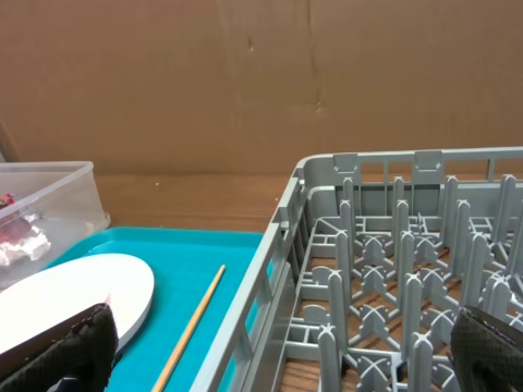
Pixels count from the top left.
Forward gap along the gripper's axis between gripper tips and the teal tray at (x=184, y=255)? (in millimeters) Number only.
306
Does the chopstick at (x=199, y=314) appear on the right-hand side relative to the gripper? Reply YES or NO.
NO
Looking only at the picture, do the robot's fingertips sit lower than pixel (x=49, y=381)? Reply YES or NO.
NO
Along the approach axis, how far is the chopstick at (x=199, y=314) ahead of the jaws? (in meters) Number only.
0.197
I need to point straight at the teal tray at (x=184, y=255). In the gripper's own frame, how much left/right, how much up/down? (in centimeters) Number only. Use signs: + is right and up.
-12.7, -18.7
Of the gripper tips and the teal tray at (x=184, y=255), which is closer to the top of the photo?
the teal tray at (x=184, y=255)
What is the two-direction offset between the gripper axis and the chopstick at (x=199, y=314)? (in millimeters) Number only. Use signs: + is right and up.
-83, -182
